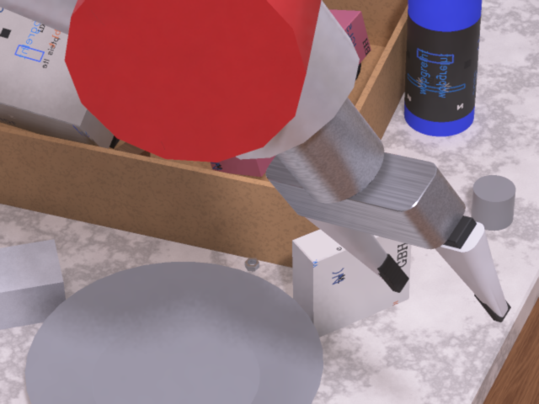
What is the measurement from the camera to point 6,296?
1.28 metres

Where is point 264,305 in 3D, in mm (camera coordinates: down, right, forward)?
(75, -4, 1287)

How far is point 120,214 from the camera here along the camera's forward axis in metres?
1.37

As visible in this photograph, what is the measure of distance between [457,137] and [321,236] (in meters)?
0.25

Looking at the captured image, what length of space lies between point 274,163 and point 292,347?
360mm

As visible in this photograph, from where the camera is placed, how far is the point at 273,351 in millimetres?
1260

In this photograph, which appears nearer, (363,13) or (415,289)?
(415,289)

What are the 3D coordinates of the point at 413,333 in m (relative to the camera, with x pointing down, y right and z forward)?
(0.095, 0.104, 1.283)

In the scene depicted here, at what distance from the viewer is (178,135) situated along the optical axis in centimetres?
78.3

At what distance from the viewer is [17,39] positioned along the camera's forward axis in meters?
1.35

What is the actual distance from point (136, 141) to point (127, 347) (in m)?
0.50

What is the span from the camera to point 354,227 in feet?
2.94

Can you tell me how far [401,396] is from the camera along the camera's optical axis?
48.66 inches

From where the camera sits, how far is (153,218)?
1.36m

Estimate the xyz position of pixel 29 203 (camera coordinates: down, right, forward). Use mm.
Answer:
(1, -188, 1393)

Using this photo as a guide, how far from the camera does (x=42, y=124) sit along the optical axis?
4.438ft

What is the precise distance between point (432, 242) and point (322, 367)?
1.272ft

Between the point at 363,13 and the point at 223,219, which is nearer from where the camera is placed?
the point at 223,219

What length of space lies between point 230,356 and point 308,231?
0.12 meters

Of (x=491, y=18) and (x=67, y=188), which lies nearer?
(x=67, y=188)

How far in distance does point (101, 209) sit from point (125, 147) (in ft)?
0.23
